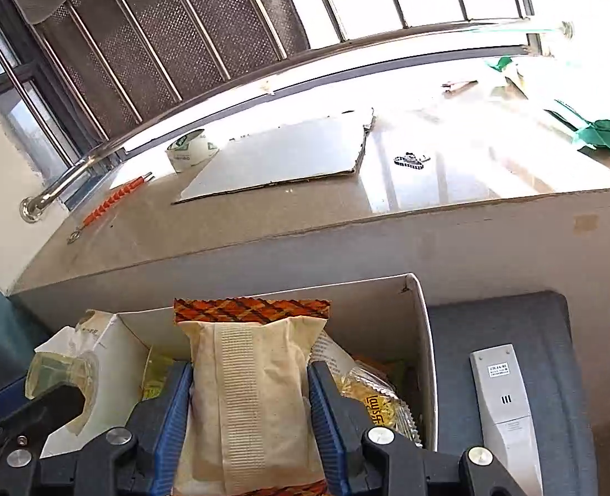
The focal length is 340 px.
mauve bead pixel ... No mauve bead in view
pixel of the white remote ... 506,406
